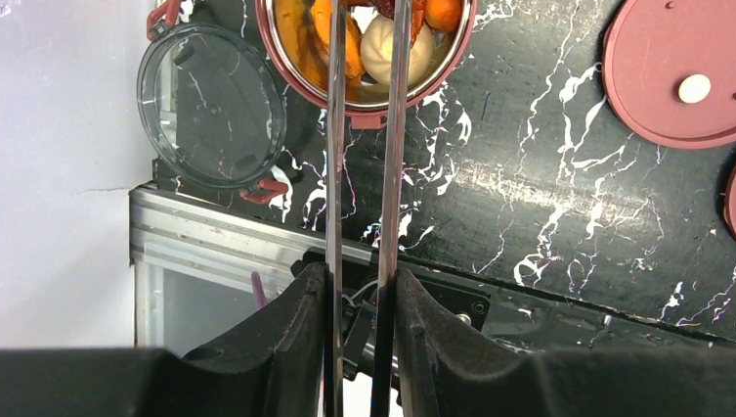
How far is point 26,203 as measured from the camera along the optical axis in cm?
34.0

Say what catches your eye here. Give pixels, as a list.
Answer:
- food (389, 48)

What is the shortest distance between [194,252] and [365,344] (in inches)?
10.50

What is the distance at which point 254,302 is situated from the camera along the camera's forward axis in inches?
19.18

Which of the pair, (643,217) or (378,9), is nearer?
(378,9)

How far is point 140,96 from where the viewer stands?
1.242 feet

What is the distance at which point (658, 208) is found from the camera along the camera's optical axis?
368 mm

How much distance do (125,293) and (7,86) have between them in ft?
0.90

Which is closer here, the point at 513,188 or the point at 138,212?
the point at 513,188

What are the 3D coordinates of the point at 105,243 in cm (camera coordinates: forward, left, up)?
(44.1, 27.8, -3.7)

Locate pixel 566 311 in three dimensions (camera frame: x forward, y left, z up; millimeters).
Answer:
(418, -198, -103)

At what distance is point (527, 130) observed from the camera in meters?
0.37

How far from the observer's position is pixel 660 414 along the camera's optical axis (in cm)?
3.0

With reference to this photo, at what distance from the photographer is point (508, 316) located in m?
0.43

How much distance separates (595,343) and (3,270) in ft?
1.77

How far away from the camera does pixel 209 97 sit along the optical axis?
40.6 centimetres

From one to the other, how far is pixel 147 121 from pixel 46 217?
11.9 cm

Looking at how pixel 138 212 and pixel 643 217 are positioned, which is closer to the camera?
pixel 643 217
